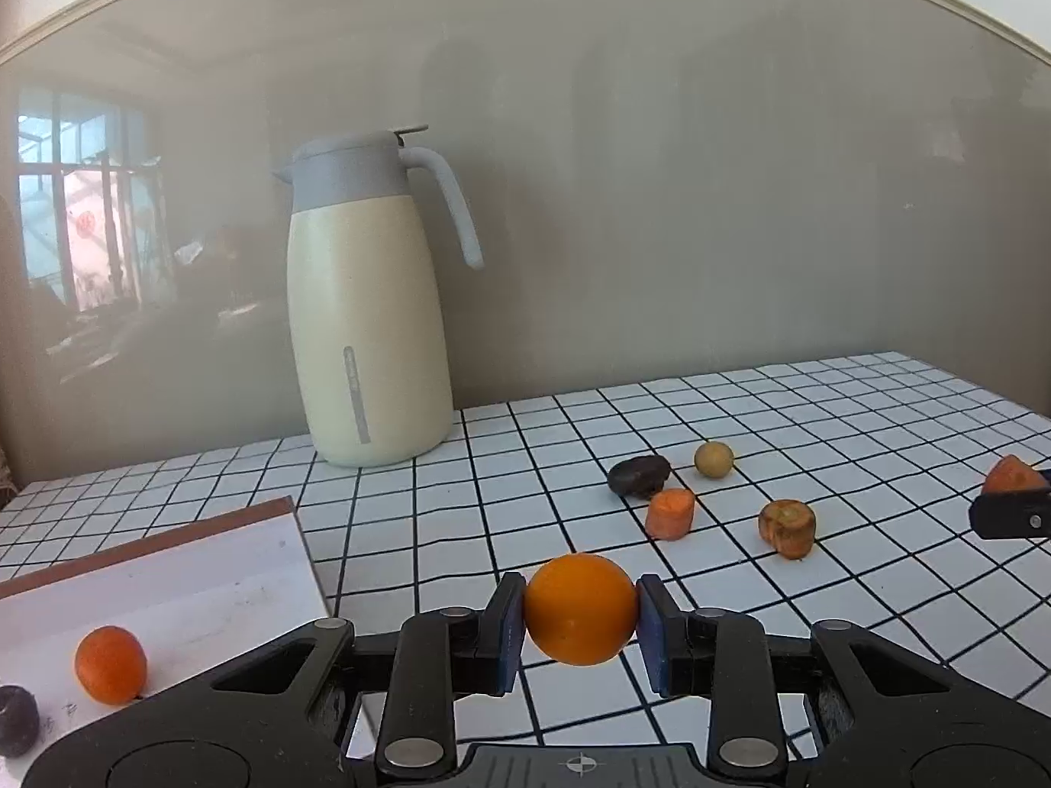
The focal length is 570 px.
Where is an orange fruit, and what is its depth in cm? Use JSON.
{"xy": [580, 603], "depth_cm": 13.3}
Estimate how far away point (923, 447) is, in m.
0.430
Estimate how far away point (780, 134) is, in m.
0.564
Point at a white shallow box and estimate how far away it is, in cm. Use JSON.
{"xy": [202, 592], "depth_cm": 29.3}
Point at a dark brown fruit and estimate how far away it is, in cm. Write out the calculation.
Pixel: (639, 476)
Edge pixels: (607, 476), (668, 476)
Size in pixels = 668 - 607 = 61 px
True size ≈ 4.2 cm
Depth = focal length * true size / size in pixels = 570 * 4.2 / 61 = 39.2 cm
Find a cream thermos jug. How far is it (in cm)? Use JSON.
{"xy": [359, 272], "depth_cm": 39.5}
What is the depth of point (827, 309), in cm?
66.4
